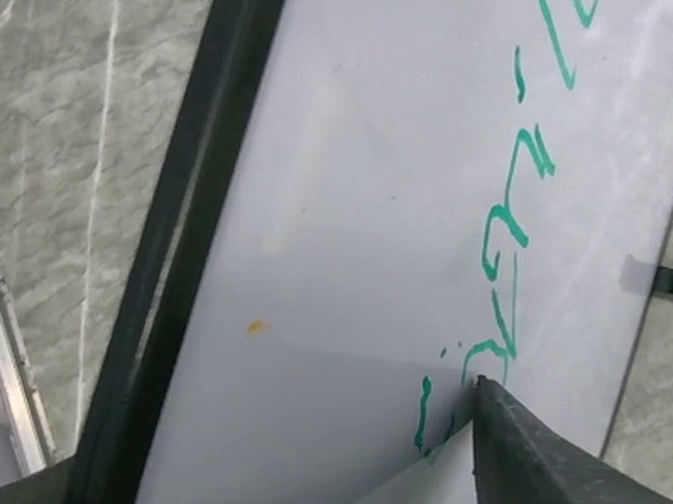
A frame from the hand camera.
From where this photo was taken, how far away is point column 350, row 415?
11 cm or so.
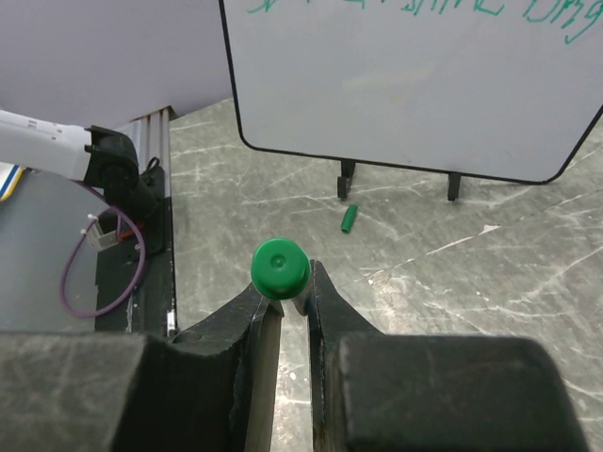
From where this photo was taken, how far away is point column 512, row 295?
40 cm or so.
